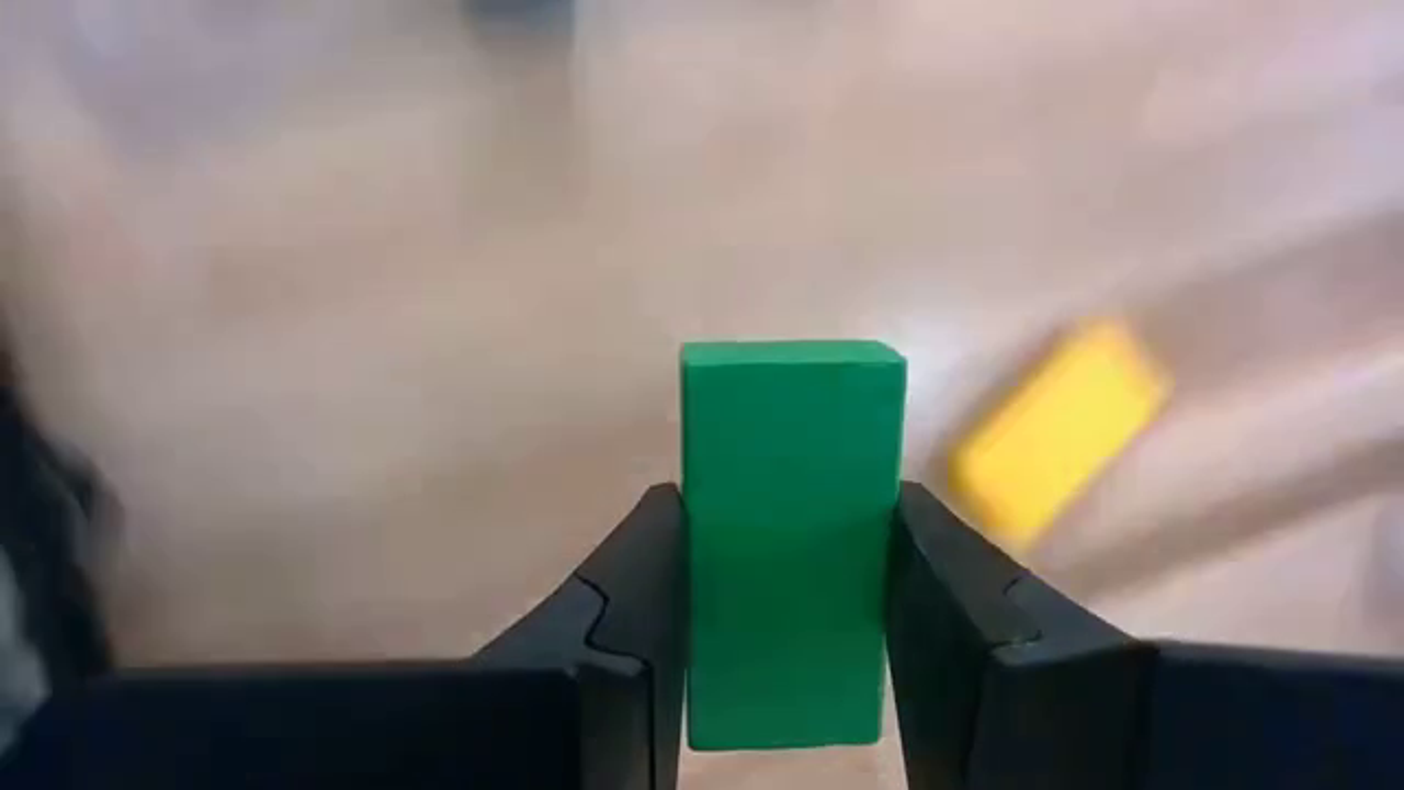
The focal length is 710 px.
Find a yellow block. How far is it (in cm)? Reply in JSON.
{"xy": [1089, 398], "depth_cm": 20.5}
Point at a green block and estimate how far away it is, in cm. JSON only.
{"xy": [793, 404], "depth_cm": 9.2}
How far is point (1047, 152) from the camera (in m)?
0.222
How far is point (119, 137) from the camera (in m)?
0.182
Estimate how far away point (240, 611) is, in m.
0.184
